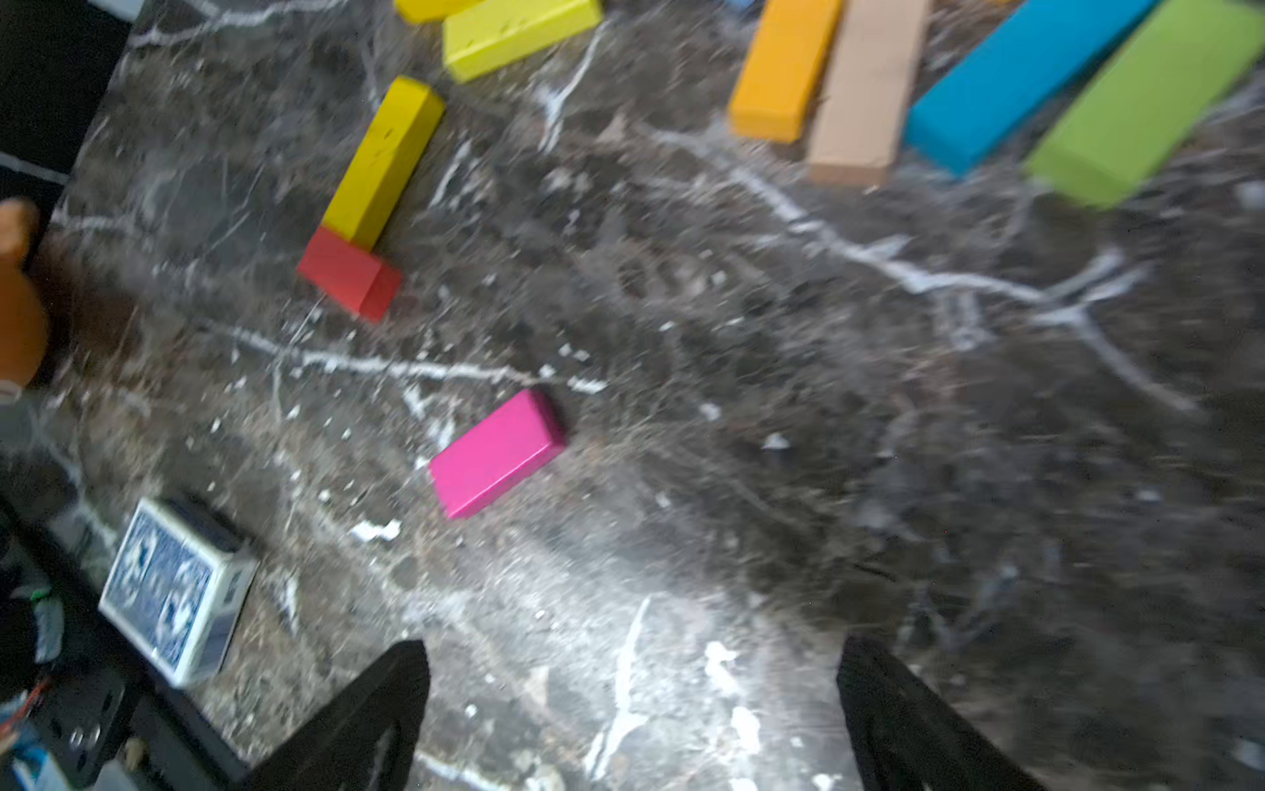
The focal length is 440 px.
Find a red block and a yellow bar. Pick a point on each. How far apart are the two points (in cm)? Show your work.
Red block: pixel (348, 272), depth ≈ 24.4 cm
Yellow bar: pixel (383, 161), depth ≈ 25.0 cm
Offset in the image plane ≈ 6.2 cm
Depth offset = 25.0 - 24.4 = 0.6 cm
Total distance = sqrt(offset in the image plane^2 + depth offset^2) = sqrt(6.2^2 + 0.6^2) = 6.2 cm
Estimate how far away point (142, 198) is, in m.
0.353
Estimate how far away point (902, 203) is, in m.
0.175
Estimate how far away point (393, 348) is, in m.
0.246
